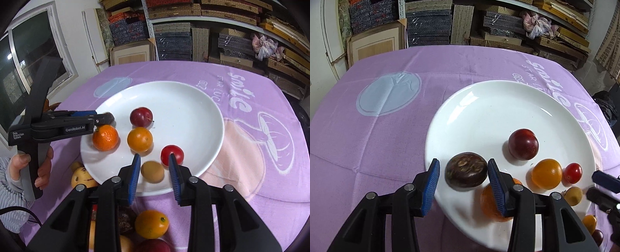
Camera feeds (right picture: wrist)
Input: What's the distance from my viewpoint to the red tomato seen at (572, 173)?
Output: 12.7cm
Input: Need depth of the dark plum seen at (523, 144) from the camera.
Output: 14.1cm
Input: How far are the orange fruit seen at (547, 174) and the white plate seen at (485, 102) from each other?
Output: 14.3cm
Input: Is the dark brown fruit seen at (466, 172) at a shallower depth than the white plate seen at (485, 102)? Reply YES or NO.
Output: YES
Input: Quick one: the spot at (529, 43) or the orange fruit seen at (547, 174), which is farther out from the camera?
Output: The spot at (529, 43)
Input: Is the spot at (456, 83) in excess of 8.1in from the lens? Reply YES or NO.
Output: YES
